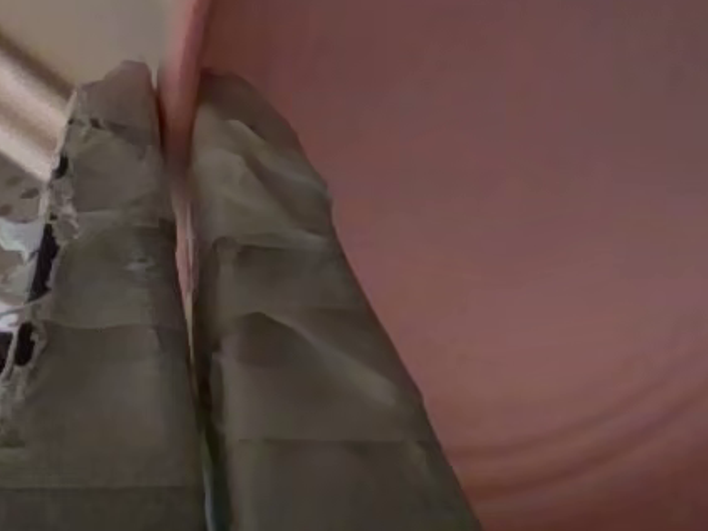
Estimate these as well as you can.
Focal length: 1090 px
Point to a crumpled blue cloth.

not in view

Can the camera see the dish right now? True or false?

true

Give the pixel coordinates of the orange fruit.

no orange fruit in this image

